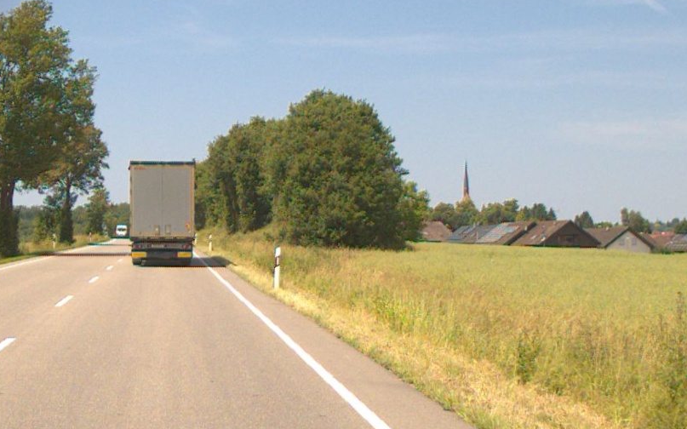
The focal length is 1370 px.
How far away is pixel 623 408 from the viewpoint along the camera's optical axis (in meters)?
13.8

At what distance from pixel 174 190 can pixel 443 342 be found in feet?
104

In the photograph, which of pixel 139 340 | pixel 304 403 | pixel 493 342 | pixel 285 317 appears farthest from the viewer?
pixel 285 317

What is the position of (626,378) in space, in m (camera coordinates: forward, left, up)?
(14.62, -2.91, -1.62)

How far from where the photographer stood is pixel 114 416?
36.4 feet

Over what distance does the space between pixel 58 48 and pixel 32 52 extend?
218 inches

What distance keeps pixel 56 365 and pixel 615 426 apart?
20.2 feet

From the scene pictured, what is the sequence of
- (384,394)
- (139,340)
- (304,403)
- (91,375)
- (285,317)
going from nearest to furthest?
1. (304,403)
2. (384,394)
3. (91,375)
4. (139,340)
5. (285,317)

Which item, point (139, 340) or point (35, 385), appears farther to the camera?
point (139, 340)

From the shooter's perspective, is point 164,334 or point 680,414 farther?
point 164,334

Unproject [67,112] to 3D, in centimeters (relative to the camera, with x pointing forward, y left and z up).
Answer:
(7372, 1497, 530)

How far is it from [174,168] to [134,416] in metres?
41.9

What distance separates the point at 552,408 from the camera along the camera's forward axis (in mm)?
13694

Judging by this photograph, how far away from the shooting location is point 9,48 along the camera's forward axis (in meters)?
71.7

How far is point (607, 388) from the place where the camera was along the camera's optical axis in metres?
14.6

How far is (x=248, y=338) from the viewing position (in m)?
19.5

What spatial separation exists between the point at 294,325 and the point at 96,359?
260 inches

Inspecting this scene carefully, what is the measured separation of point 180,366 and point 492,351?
5854 mm

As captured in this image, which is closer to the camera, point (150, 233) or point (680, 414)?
point (680, 414)

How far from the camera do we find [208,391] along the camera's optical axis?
42.7 feet

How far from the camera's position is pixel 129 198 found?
52.2 meters

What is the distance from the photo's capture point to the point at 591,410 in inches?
557

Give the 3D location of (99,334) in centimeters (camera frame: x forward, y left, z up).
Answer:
(1945, 349, -165)
